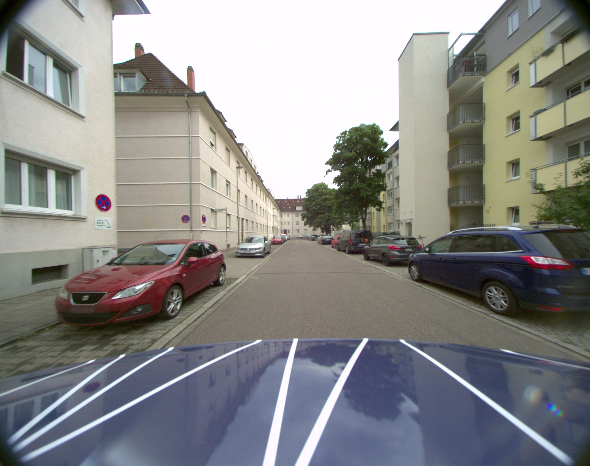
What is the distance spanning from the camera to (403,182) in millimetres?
17199

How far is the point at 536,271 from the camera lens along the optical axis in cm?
335

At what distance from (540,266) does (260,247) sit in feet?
39.3

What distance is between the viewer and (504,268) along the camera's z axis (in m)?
3.81

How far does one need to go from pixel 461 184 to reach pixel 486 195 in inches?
104

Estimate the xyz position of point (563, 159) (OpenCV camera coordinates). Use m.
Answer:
(13.38, -3.79, 10.35)

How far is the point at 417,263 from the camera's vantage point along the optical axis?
653cm

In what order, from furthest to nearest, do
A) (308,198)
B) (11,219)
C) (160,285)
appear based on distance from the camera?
(308,198) > (11,219) > (160,285)

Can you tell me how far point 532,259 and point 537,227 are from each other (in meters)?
11.2

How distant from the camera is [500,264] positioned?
3917 millimetres

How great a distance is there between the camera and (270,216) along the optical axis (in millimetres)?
48918

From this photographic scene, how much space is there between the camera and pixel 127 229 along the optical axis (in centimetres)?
1319

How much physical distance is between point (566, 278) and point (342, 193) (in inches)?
1080

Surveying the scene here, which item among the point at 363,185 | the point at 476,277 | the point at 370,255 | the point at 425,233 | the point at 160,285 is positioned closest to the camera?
the point at 160,285

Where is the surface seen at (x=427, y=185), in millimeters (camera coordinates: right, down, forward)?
(9710, -3702, 15342)

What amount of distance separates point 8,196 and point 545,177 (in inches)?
780

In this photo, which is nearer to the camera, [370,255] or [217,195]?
[370,255]

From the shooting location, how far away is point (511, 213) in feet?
41.6

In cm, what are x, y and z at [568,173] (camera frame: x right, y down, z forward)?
(1205, -275, 917)

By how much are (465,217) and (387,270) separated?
11.7 meters

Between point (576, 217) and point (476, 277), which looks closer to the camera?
point (476, 277)

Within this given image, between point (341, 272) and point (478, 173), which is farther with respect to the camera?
point (478, 173)

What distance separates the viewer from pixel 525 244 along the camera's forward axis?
12.1 feet
